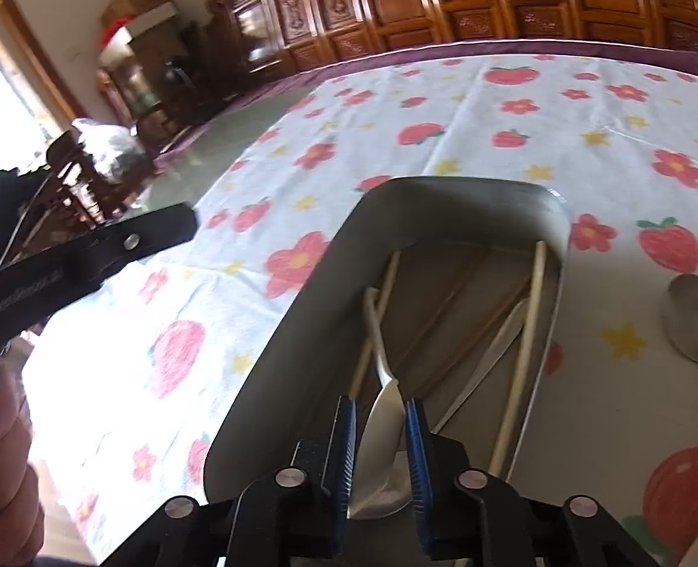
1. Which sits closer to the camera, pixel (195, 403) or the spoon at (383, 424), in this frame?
spoon at (383, 424)
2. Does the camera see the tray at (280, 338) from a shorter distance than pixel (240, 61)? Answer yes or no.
Yes
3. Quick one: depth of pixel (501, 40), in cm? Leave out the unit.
85.6
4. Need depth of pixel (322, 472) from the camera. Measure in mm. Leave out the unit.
78
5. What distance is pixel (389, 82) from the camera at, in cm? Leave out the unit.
51.7
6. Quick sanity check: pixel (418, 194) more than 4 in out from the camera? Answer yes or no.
Yes
